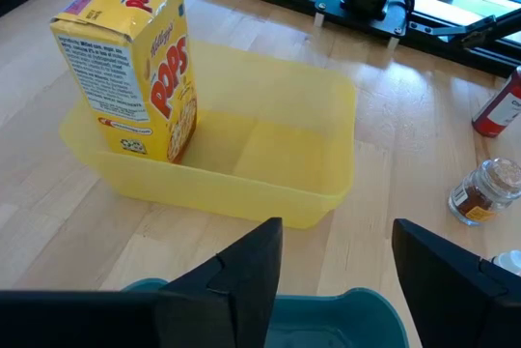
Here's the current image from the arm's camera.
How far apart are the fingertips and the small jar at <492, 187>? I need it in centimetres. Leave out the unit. 19.9
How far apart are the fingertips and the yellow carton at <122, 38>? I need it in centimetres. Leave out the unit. 14.4
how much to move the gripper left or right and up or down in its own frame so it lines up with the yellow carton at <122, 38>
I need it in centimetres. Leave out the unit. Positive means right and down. [-10.4, -6.8]
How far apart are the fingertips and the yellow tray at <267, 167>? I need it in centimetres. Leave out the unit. 17.9
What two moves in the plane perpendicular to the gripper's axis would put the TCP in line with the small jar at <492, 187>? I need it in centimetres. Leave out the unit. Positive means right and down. [13.9, 3.8]
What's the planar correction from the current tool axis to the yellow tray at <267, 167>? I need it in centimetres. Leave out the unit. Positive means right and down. [-4.7, 3.3]
